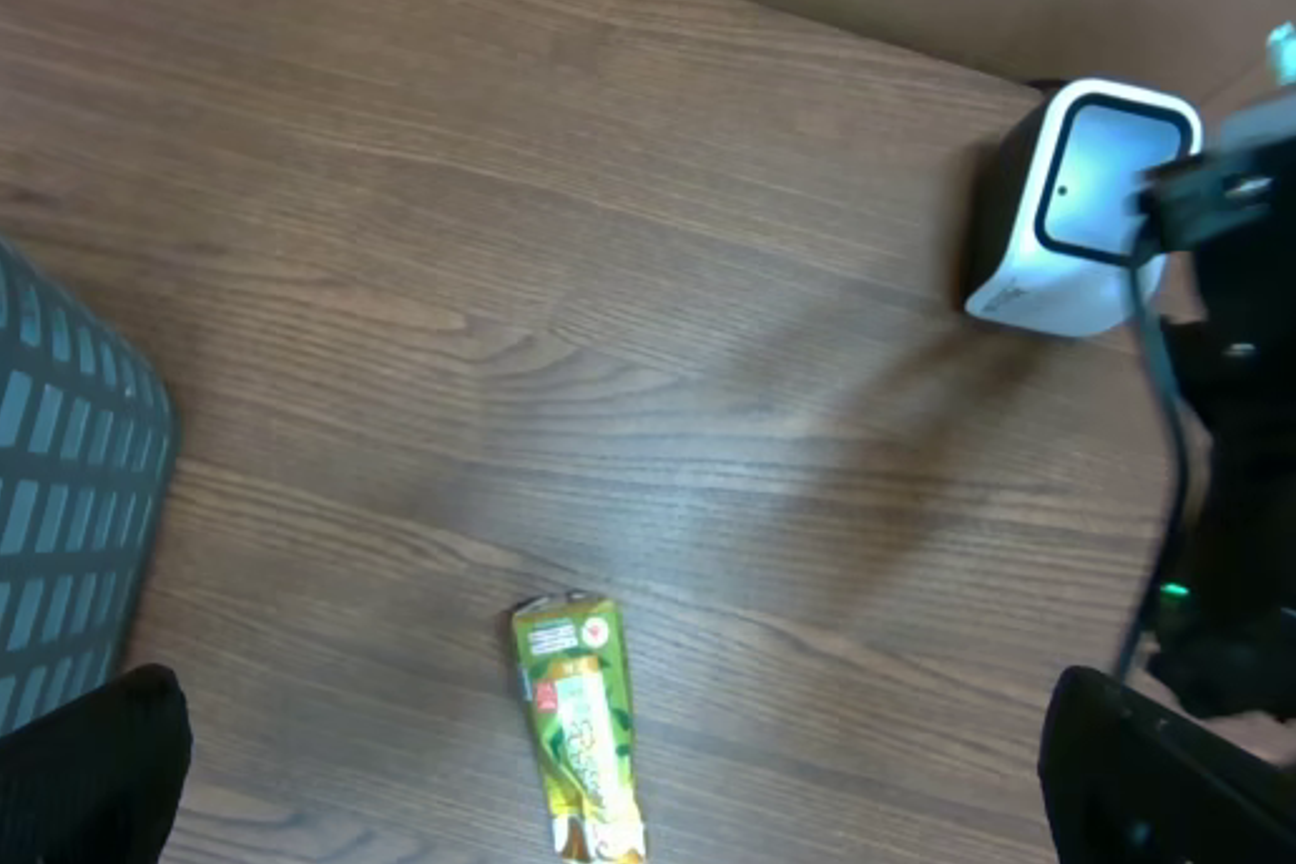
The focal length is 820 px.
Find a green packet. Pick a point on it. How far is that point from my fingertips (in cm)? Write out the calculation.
Where the fingertips would meet: at (594, 714), depth ~ 9.5 cm
Green packet: at (566, 624), depth ~ 41.7 cm
Ahead = object depth - fingertip depth = 41.7 - 9.5 = 32.2 cm
Right of the fingertips ~ -1.8 cm
Down from the fingertips ~ 6.8 cm
Total distance = sqrt(ahead**2 + right**2 + down**2) = sqrt(32.2**2 + (-1.8)**2 + 6.8**2) = 33.0 cm
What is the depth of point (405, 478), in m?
0.46
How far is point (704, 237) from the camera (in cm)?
49.7
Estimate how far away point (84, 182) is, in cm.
47.1
